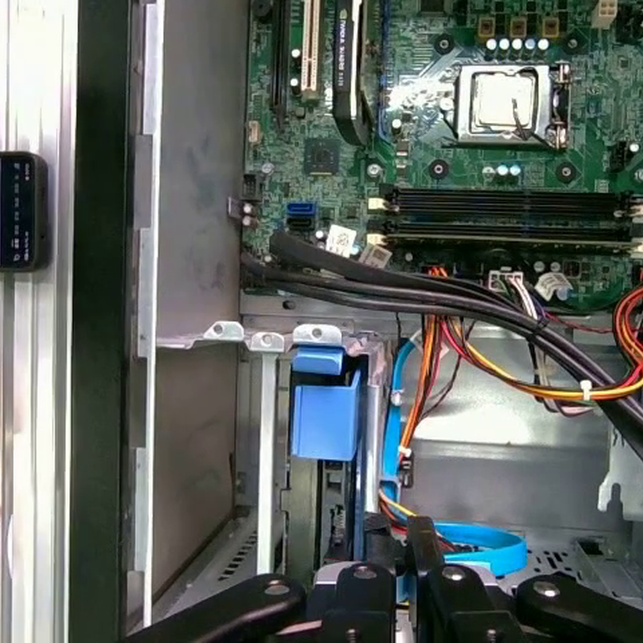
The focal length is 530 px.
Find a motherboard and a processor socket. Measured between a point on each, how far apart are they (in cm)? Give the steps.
Motherboard: pixel (472, 137), depth ≈ 31.2 cm
Processor socket: pixel (508, 106), depth ≈ 30.7 cm
Offset across the image ≈ 2.6 cm
Depth offset = 31.2 - 30.7 = 0.5 cm
Straight-line distance = √(offset across the image² + depth offset²) = √(2.6² + 0.5²) = 2.6 cm
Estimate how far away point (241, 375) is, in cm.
34.9
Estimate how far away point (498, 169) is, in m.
0.308
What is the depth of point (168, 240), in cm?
24.3
